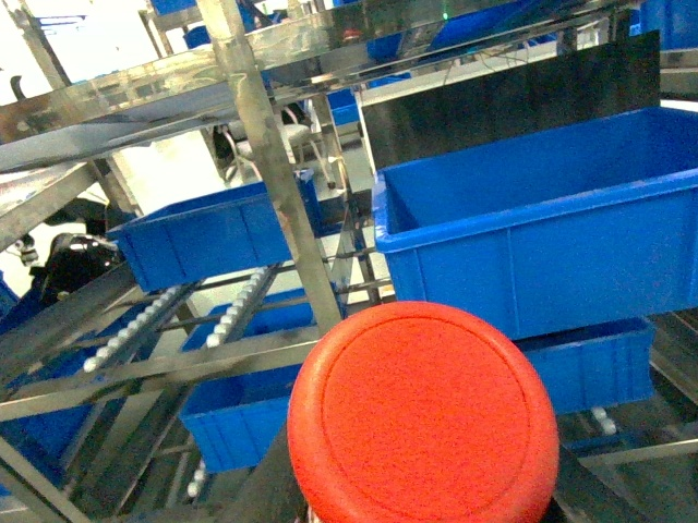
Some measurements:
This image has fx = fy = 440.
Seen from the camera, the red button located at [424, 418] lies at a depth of 2.5 inches.
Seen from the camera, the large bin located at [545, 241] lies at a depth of 17.7 inches.
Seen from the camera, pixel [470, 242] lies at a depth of 17.7 inches.
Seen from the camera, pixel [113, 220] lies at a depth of 49.3 inches.
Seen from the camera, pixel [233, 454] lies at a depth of 37.9 inches.
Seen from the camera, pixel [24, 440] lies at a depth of 33.2 inches.
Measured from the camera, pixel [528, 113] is 28.6 inches away.
